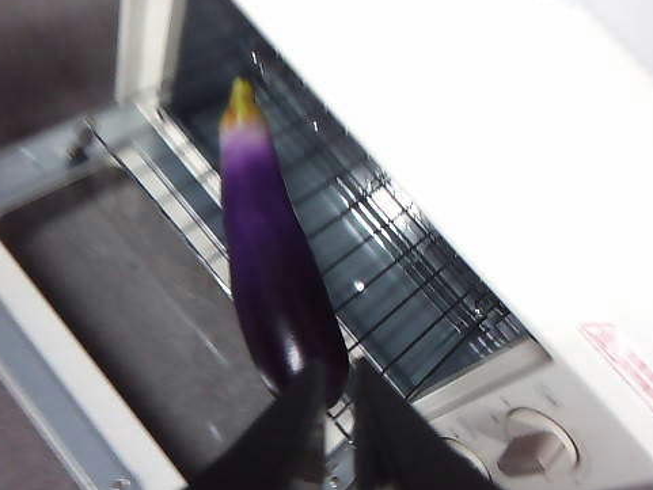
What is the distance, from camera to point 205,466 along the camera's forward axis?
386 millimetres

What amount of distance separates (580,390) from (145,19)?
12.13 inches

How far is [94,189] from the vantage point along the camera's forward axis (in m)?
0.439

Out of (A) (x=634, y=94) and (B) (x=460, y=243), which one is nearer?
(B) (x=460, y=243)

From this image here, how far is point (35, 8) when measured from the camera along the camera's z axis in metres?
0.488

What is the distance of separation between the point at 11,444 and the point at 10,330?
0.215ft

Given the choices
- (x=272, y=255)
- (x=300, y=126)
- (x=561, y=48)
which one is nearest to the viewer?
(x=272, y=255)

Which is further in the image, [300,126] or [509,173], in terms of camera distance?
[300,126]

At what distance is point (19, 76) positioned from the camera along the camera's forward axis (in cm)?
45.8

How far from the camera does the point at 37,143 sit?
0.407 meters

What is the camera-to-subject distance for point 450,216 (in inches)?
10.46

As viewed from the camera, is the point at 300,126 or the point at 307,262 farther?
the point at 300,126

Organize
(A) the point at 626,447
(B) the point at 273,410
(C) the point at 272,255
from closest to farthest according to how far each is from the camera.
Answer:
(B) the point at 273,410 → (A) the point at 626,447 → (C) the point at 272,255

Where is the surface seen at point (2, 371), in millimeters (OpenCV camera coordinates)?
(-178, 69, 343)

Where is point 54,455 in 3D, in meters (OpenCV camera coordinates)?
(-0.157, 0.122, 0.362)

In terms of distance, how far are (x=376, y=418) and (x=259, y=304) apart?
22.1 cm

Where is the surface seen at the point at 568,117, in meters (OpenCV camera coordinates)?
(0.128, -0.068, 0.322)

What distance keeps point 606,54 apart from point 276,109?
0.830ft

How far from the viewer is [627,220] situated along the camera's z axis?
30.2 centimetres

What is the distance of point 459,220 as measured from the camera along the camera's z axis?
267 mm

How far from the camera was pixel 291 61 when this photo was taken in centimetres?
28.1

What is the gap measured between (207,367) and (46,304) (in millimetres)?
107

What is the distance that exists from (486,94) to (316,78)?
9.1cm
